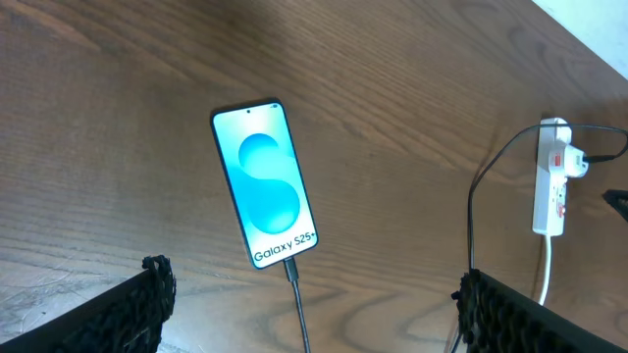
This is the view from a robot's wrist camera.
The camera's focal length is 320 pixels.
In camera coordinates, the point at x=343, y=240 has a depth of 14.4 inches.
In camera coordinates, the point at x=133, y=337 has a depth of 3.3 inches.
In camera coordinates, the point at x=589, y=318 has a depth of 24.9 inches.
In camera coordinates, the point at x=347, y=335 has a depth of 14.4 inches.
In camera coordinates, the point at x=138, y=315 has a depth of 3.3 inches.
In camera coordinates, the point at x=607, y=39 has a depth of 25.7 inches.
